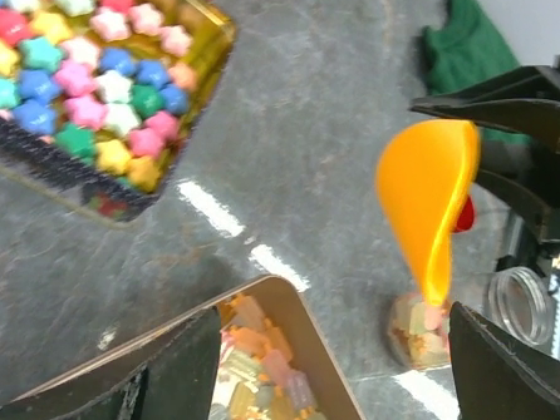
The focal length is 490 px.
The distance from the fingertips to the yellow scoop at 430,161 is 86 millimetres.
